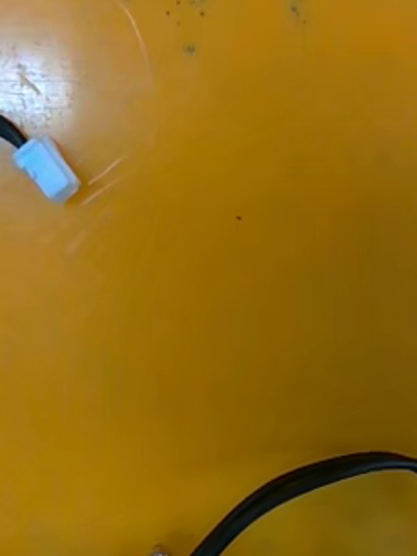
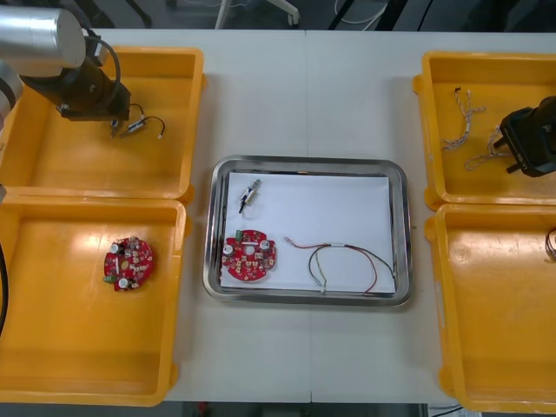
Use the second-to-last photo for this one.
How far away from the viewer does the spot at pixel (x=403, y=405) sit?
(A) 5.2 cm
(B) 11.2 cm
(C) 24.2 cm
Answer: (B)
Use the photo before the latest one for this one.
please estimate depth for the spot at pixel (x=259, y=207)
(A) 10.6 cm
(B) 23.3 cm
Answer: (A)
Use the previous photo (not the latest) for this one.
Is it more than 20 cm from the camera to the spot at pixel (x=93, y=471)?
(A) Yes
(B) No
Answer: (B)
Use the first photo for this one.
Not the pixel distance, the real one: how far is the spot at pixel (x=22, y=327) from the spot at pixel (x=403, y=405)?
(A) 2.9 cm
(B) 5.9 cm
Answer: (B)
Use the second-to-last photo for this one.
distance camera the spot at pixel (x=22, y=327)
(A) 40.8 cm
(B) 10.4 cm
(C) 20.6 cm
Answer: (B)
